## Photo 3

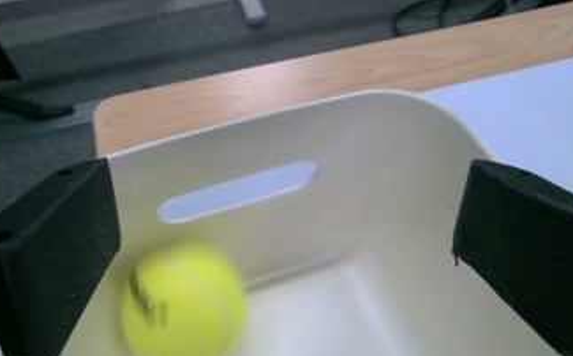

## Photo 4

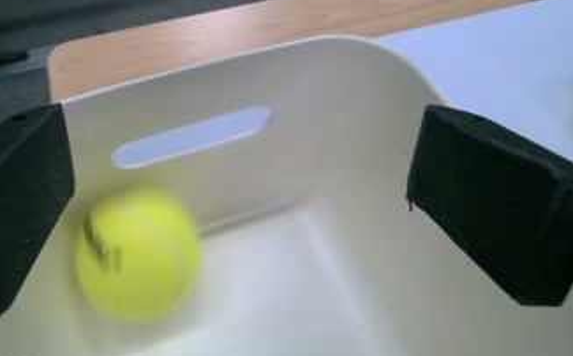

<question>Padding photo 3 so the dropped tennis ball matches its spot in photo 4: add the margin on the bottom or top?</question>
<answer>bottom</answer>
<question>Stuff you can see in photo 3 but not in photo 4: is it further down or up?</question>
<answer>up</answer>
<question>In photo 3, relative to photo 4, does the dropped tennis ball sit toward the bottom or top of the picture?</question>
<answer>bottom</answer>
